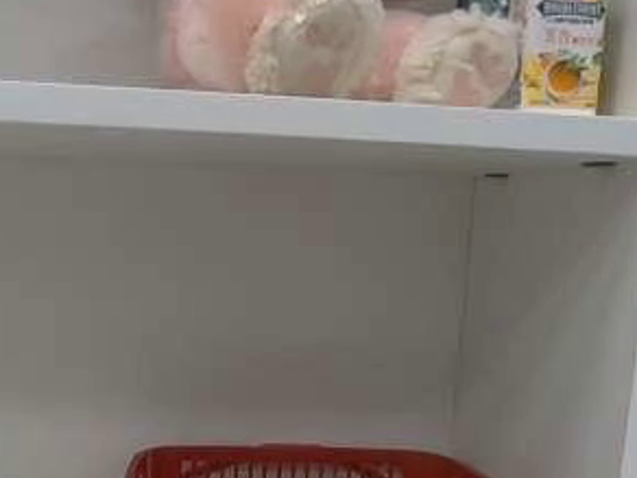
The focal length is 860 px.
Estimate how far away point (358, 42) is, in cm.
40.3
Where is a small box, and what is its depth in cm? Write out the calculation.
Location: (561, 1)
Edges: (522, 36), (602, 40)
Apparent size = sqrt((602 - 522)^2 + (40 - 36)^2) = 80 px
Physical size ≈ 4.2 cm
Distance = focal length * physical size / apparent size = 860 * 4.2 / 80 = 45.1 cm
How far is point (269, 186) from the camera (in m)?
0.63
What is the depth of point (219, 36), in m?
0.42
